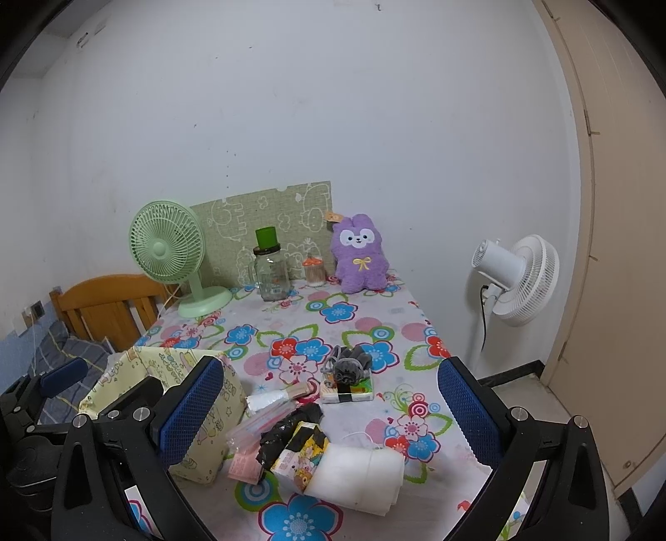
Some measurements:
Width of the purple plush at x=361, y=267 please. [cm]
11.9 cm
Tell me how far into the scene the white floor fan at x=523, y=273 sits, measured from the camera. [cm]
57.5 cm
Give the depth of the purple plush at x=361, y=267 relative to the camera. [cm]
62.9 cm
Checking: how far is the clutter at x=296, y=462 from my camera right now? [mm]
200 mm
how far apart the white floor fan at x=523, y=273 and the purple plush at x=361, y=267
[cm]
47.2 cm
